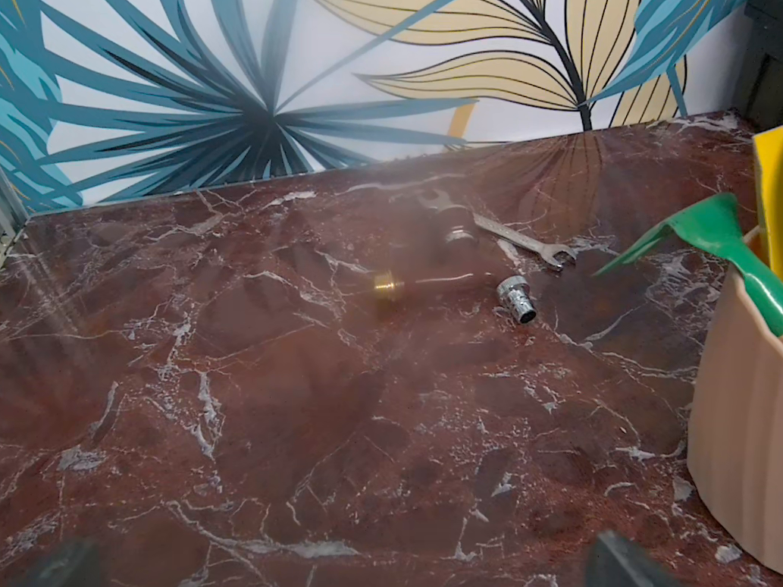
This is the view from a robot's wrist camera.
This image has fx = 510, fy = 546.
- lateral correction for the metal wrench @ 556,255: 17.5 cm right
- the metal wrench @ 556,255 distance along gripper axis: 30.9 cm
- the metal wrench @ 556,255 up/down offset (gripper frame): 9.0 cm down
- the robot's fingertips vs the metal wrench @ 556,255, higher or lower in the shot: lower
